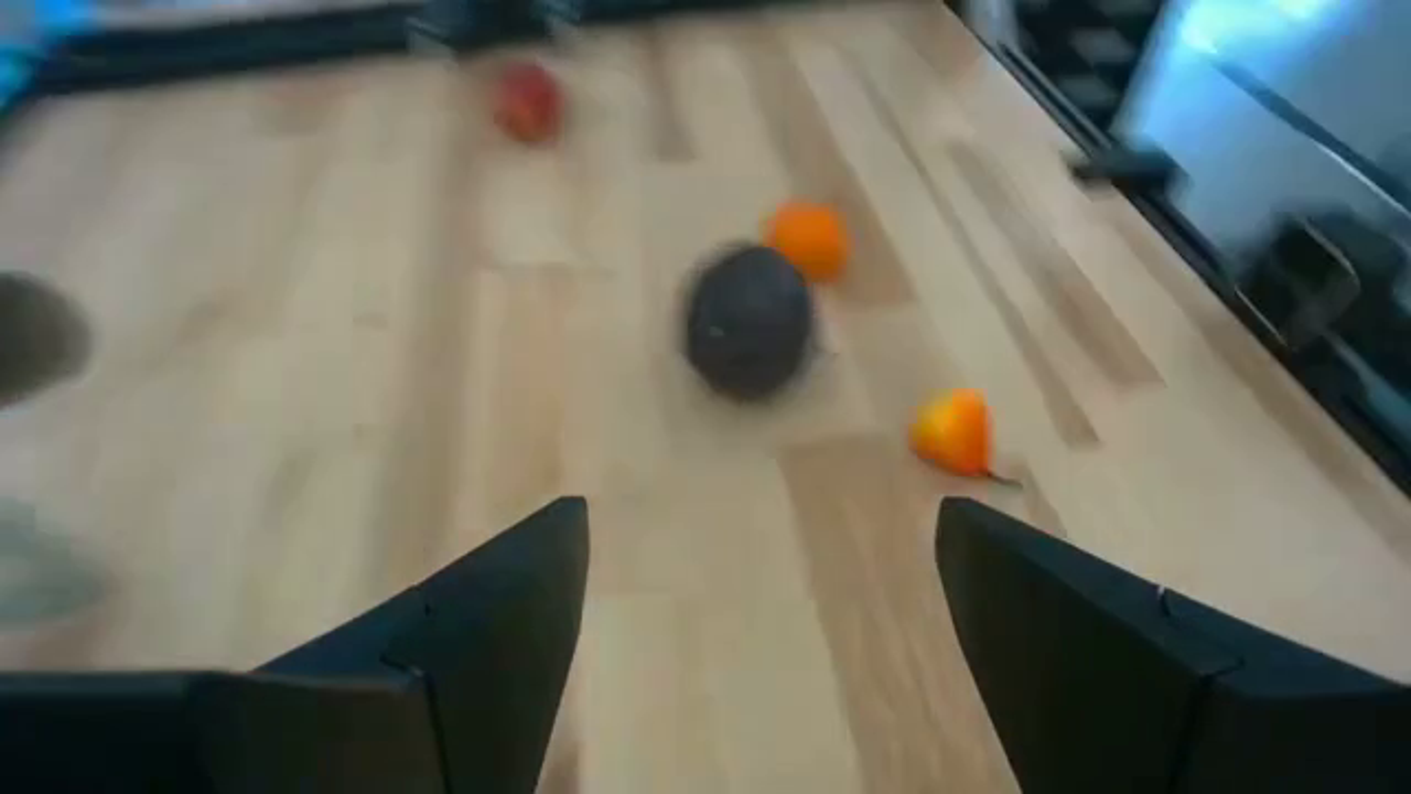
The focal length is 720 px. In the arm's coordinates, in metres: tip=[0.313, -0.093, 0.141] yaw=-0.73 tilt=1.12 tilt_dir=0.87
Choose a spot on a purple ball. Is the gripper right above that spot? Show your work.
Purple ball: at (750, 320)
Spot straight below the gripper: below the picture
Offset right in the picture ~ 0.000 m
Offset up in the picture ~ 0.161 m
Picture right, in the arm's axes = (cos(yaw), sin(yaw)) = (cos(-0.73), sin(-0.73)) = (0.745, -0.667)
Picture up, in the arm's axes = (-sin(yaw), cos(yaw)) = (0.667, 0.745)
Move = offset right * picture right + offset up * picture up = 0.000 * (0.745, -0.667) + 0.161 * (0.667, 0.745) = (0.107, 0.120) m
New position = tip + move = (0.313, -0.093) + (0.107, 0.120) = (0.420, 0.027) m
Length of the move = sqrt(0.107**2 + 0.120**2) = 0.161 m
Lined up (within 0.02 m)? 0.161 >= 0.02, so no
